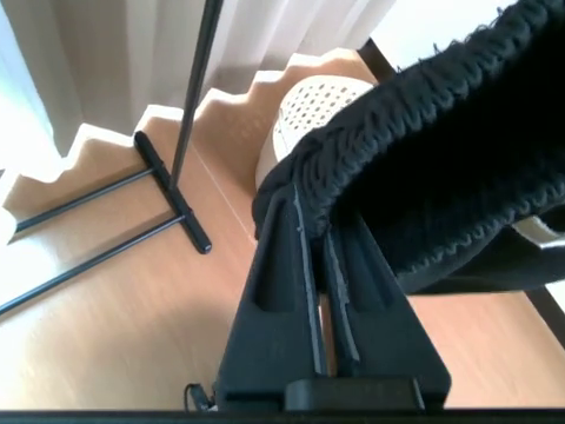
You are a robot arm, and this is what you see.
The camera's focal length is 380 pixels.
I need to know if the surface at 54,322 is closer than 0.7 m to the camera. Nope.
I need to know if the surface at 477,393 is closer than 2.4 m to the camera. Yep.
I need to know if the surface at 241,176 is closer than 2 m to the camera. Yep.
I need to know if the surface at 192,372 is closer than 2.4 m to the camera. Yep.
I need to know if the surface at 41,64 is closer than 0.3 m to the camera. Nope.
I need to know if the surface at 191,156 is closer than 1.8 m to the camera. Yep.
